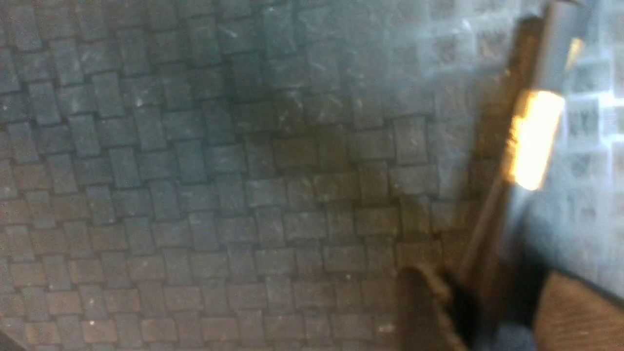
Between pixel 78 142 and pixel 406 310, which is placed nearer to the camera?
pixel 406 310

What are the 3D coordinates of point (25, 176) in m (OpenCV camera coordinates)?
(-0.094, -0.002, 0.141)

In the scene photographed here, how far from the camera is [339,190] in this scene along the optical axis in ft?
0.410

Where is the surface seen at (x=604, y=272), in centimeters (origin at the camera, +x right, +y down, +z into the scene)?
(7.5, 2.3, 11.7)

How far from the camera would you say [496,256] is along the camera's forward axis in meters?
0.110

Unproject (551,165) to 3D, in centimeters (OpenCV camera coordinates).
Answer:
(5.9, -0.5, 11.3)

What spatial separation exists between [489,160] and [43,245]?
0.141 meters

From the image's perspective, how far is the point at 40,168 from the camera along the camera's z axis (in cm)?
13.9

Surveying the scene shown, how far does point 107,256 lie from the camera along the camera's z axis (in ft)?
0.468

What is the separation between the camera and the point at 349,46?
0.115m

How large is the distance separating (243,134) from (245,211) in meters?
0.023

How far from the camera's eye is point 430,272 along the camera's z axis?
0.412 ft

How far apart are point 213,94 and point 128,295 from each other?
0.238 ft

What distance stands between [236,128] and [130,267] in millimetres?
59

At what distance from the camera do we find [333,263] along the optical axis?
0.130m

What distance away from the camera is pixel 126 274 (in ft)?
0.470

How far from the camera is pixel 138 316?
0.480 feet

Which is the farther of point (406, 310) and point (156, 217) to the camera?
point (156, 217)

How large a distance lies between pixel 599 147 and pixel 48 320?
0.584 feet

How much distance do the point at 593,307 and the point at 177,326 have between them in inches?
4.63
